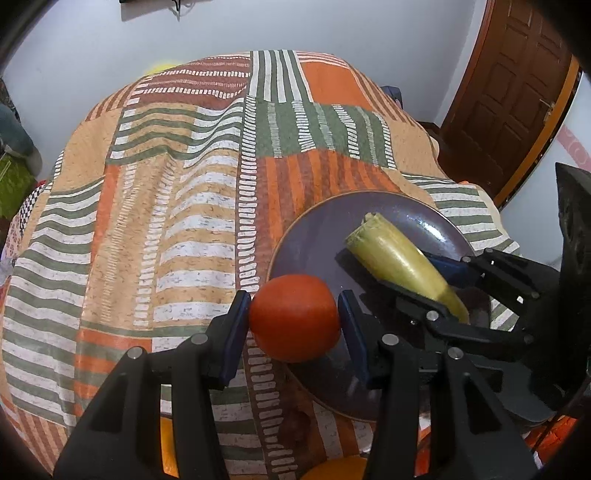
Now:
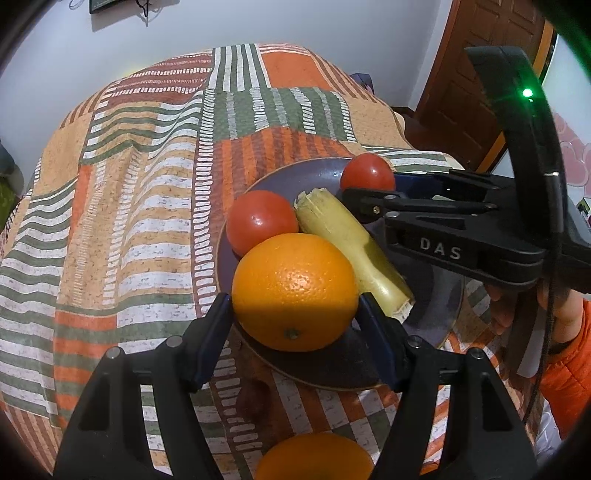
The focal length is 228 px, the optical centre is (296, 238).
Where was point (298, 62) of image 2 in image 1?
[338, 76]
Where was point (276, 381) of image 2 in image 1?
[316, 411]
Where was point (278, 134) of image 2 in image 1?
[325, 157]
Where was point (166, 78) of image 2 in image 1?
[202, 79]
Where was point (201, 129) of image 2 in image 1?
[243, 142]
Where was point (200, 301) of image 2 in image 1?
hidden
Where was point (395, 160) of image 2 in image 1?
[435, 194]
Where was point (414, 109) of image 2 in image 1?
[439, 125]
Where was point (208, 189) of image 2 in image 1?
[252, 212]
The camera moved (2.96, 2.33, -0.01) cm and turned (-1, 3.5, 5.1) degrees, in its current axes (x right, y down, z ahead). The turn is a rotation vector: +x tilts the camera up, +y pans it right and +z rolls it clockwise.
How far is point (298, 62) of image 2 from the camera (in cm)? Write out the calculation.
Match in image 1: (338, 76)
Lens distortion: too large to triangulate
Depth ~ 36.7 cm
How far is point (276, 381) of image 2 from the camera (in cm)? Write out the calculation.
Match in image 1: (316, 411)
Lens distortion: too large to triangulate
Depth ~ 12.5 cm
